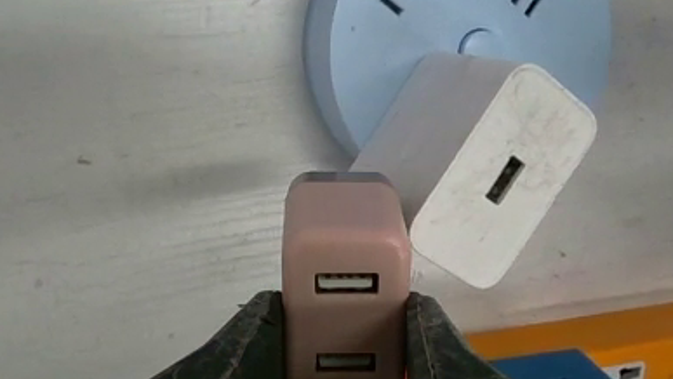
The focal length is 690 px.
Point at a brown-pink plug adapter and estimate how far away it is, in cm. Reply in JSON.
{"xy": [345, 240], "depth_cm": 13.2}
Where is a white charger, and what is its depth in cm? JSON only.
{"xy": [480, 141], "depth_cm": 16.5}
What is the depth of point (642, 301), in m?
0.311
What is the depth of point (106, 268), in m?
0.228
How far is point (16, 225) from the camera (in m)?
0.215
